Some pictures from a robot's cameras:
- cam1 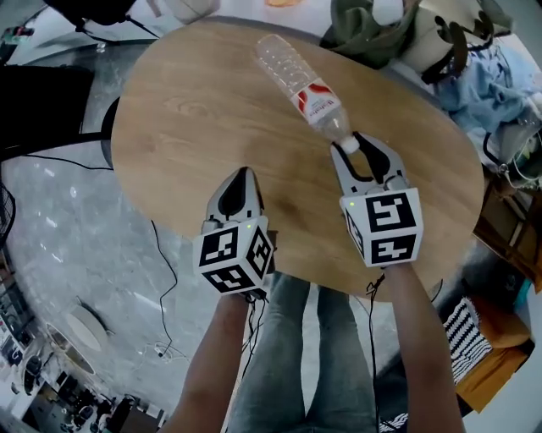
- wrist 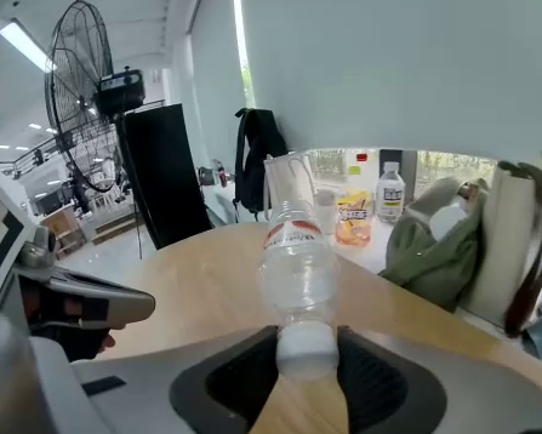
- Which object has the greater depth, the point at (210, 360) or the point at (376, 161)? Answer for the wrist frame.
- The point at (376, 161)
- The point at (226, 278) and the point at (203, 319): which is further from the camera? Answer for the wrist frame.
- The point at (226, 278)
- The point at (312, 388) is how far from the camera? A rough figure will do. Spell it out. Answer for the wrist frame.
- Twelve centimetres
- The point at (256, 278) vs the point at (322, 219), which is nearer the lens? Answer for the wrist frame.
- The point at (256, 278)
